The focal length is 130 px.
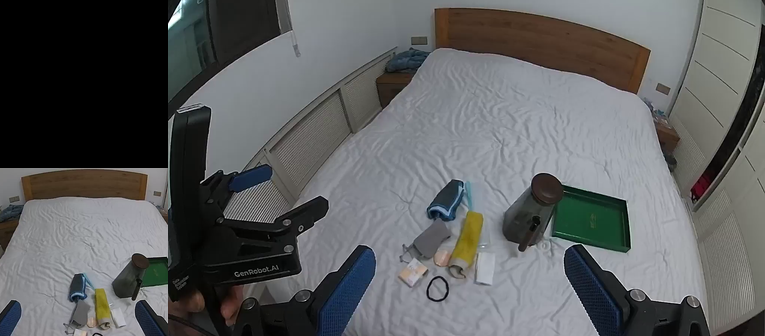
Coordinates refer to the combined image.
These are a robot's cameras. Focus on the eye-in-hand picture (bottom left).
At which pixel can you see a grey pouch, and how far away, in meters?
(80, 314), 0.547 meters

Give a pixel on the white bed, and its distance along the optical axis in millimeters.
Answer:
[76, 238], 1089 millimeters

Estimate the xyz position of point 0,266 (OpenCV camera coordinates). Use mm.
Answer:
(-577, 94, 798)

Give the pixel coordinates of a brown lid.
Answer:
(140, 261)

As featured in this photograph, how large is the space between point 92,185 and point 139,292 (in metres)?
1.549

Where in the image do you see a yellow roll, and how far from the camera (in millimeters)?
[102,307], 565 millimeters

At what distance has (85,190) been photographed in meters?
1.746

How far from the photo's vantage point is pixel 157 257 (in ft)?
2.905

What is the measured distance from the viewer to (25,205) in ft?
4.837

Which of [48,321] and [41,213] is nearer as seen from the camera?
[48,321]

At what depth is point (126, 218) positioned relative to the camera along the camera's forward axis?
134.7 centimetres

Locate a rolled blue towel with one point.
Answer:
[77, 288]

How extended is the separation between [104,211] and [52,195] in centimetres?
80.0

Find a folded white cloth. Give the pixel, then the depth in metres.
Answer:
(118, 317), 0.567 metres

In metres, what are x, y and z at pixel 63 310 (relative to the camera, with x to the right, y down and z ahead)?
(-0.098, 0.283, 0.599)

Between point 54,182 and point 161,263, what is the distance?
1.587 meters

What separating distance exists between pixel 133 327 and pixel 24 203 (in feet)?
6.491

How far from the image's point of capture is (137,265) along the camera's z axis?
21.54 inches

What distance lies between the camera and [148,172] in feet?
5.419

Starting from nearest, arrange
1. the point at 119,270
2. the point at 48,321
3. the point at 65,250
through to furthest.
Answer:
the point at 48,321 < the point at 119,270 < the point at 65,250

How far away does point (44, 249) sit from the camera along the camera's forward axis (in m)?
0.976

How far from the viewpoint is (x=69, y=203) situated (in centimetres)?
149.2

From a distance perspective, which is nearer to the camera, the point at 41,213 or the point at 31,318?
the point at 31,318
